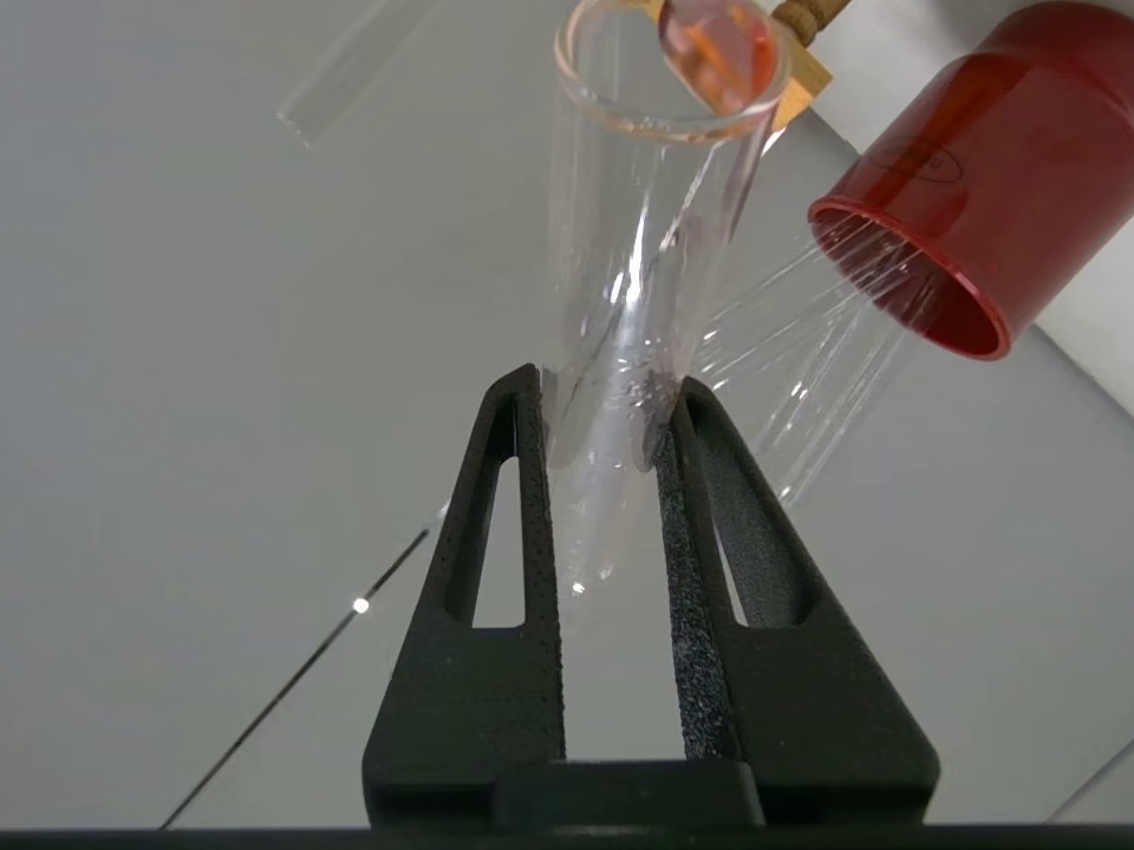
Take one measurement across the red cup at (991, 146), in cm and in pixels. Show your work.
Physical size ≈ 7.4 cm
Edges: (927, 87), (1100, 246)
Size in the image = sqrt((1100 - 927)^2 + (246 - 87)^2) = 235 px
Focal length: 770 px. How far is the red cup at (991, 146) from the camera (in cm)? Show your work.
Distance from the camera = focal length * physical size / size in the image = 770 * 7.4 / 235 = 24.2 cm
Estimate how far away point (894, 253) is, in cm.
28.3
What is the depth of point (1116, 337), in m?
0.38
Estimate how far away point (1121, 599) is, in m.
0.46
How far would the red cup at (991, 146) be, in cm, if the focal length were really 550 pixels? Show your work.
Distance from the camera = focal length * physical size / size in the image = 550 * 7.4 / 235 = 17.3 cm
